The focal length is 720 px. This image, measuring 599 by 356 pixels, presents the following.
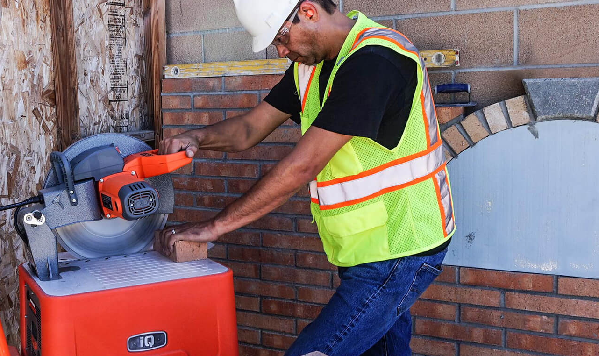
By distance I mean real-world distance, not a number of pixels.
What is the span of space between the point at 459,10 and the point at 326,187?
1.20 m

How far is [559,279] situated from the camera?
323cm

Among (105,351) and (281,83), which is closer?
(105,351)

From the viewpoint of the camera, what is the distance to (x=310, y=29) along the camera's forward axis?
2670 mm

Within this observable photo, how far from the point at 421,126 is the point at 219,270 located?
0.89 metres

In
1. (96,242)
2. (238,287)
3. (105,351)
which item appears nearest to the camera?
(105,351)

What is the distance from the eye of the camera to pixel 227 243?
3.99m

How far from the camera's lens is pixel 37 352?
245cm

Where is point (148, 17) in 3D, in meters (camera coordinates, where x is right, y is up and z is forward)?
(-0.86, 0.90, 4.05)

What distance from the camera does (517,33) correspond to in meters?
3.22

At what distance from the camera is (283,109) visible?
3.17m

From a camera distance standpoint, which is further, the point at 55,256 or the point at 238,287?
the point at 238,287

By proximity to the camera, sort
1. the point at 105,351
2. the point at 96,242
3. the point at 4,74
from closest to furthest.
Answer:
the point at 105,351
the point at 96,242
the point at 4,74

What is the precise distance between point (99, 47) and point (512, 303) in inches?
96.0

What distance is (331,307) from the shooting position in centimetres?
262

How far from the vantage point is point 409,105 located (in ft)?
8.39

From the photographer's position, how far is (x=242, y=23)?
8.84 feet

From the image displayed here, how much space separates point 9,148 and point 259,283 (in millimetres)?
1475

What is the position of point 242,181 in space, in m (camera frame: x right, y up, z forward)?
(-0.31, -0.02, 3.87)

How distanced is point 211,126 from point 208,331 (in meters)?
1.05

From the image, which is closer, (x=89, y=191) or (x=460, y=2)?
(x=89, y=191)

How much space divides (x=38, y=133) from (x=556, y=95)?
7.87 ft

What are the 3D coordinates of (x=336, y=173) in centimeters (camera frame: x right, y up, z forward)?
(13, 2, 263)
